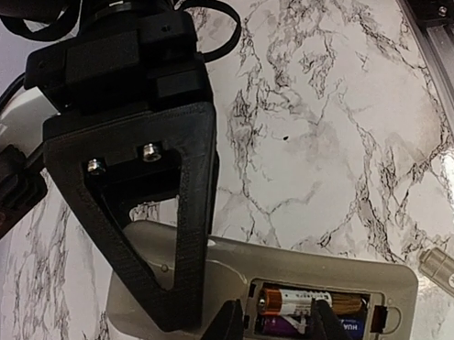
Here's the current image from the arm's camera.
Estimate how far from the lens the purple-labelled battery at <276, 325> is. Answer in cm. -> 10.4
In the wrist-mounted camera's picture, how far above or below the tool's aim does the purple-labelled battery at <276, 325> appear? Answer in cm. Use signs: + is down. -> 1.5
